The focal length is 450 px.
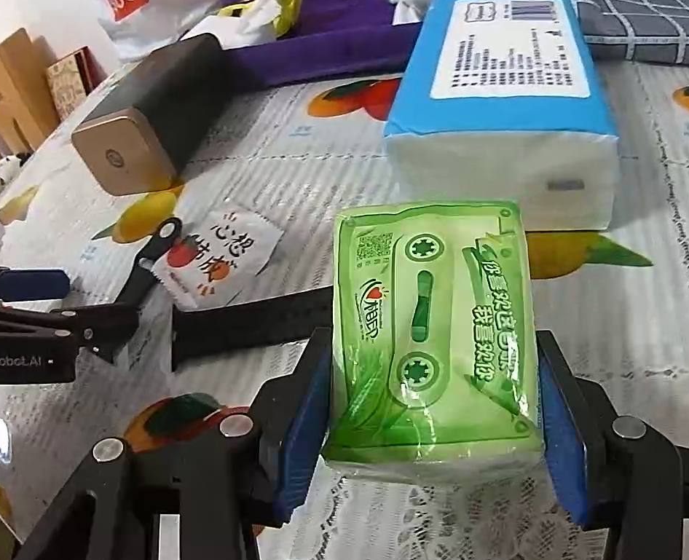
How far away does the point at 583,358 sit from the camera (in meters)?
0.140

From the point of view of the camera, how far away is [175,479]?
74 mm

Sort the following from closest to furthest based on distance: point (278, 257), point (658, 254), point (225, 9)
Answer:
point (658, 254), point (278, 257), point (225, 9)

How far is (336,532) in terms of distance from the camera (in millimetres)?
135

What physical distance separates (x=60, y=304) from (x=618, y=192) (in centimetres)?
33.3

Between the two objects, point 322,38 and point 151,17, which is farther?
point 151,17

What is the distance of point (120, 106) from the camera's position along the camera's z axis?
264mm

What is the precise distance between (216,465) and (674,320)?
0.157 metres

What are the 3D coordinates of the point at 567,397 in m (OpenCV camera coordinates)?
(0.044, 0.025, 0.081)

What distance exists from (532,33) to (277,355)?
18.8 cm

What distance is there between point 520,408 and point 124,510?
84 mm

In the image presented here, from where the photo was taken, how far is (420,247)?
0.114 meters

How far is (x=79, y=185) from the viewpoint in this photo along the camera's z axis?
356 millimetres

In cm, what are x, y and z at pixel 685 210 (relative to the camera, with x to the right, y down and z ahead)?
(15.2, -2.8, 15.8)

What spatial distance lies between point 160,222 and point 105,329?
96 millimetres

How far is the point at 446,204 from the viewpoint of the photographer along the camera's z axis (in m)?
0.118

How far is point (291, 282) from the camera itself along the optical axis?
20.5 cm

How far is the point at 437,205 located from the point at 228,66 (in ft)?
0.956

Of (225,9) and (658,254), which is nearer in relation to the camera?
(658,254)

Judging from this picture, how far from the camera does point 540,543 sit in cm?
11.1

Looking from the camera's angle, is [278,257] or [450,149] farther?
[278,257]

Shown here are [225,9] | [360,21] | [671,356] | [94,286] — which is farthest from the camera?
[225,9]

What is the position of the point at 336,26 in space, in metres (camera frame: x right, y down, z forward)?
(-0.017, -0.243, 0.387)
